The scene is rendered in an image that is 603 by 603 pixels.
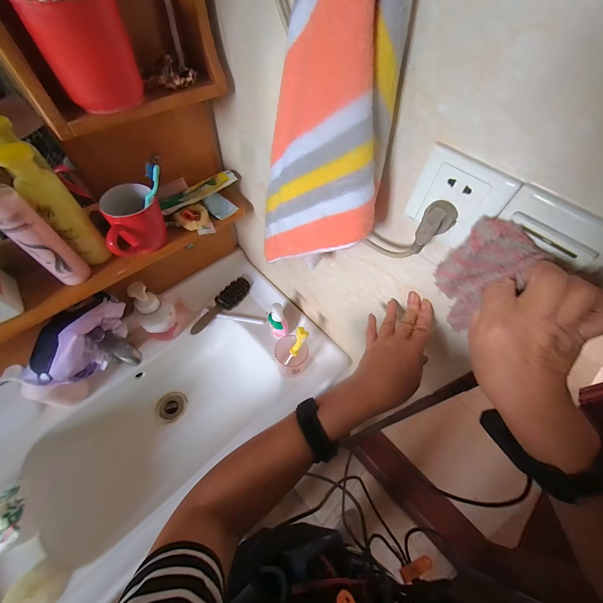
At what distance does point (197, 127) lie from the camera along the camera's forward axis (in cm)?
54.6

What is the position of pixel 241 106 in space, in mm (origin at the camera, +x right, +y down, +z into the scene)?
(-99, -321, 446)

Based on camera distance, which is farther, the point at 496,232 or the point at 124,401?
the point at 124,401

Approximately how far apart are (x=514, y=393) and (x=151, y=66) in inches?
25.36

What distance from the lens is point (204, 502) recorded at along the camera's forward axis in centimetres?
26.9

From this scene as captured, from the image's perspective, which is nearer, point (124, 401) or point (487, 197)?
point (487, 197)

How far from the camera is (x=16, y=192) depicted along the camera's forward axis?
0.350 metres

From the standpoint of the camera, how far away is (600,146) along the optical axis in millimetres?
189

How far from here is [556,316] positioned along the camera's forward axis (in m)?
0.213

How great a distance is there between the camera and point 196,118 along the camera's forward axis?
53.2 centimetres

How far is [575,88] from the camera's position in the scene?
0.608ft

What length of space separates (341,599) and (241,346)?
56.3 cm

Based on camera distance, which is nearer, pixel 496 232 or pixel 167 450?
pixel 496 232

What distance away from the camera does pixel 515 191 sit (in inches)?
9.20

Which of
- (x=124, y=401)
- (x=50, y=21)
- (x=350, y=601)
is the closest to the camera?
(x=350, y=601)

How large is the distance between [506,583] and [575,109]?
5.096 feet

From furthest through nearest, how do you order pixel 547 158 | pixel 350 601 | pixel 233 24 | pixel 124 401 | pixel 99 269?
pixel 124 401 > pixel 99 269 > pixel 233 24 > pixel 350 601 > pixel 547 158

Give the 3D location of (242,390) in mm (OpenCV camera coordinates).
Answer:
(-156, 237, 720)

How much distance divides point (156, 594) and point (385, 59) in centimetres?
46.4

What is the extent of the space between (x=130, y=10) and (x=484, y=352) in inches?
24.36

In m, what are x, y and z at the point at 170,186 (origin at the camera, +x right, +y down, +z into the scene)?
(-0.254, -0.223, 0.527)

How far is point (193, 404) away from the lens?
73.7cm

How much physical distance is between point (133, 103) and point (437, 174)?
1.289 ft
